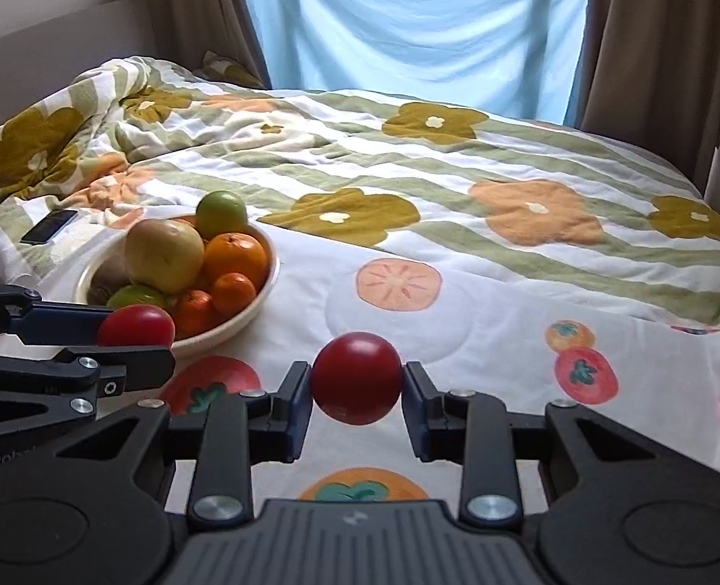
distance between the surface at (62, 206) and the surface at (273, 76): 1.1 m
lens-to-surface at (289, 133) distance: 1.2 m
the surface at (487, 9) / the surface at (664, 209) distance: 0.9 m
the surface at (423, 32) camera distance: 1.5 m
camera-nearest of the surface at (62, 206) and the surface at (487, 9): the surface at (62, 206)
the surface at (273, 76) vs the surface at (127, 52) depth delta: 0.3 m
